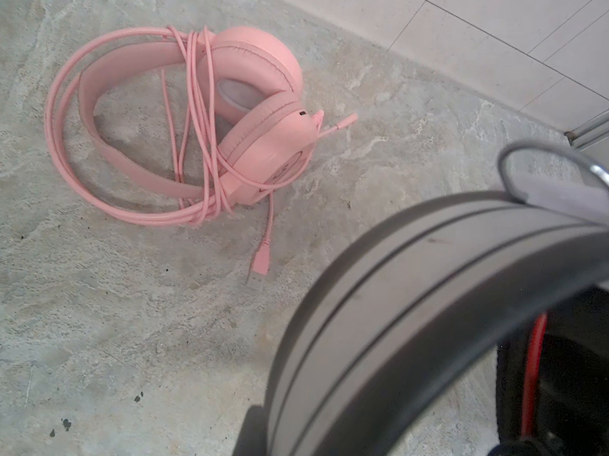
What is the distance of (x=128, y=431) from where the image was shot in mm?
243

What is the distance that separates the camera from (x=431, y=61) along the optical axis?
62.7 cm

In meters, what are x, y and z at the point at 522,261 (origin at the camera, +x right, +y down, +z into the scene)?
(0.034, 0.005, 0.060)

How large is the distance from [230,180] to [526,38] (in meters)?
0.572

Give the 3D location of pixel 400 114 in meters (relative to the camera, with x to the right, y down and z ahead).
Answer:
(0.135, -0.154, 0.524)

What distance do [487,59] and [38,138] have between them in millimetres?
668

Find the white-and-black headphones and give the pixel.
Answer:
(384, 311)

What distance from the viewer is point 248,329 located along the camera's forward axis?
0.309 meters

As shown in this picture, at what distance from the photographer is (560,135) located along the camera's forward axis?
28.94 inches

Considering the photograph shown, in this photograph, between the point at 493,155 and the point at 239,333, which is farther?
the point at 493,155

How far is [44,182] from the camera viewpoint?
27.1 cm

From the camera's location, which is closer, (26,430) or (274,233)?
(26,430)

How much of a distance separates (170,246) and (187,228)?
0.022 m

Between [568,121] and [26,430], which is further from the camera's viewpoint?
[568,121]

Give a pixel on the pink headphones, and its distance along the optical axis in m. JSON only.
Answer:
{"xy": [198, 125], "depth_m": 0.267}

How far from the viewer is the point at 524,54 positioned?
620 millimetres

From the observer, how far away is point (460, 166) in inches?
21.37

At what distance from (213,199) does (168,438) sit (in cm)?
17.0

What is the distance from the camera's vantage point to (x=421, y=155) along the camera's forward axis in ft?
1.675
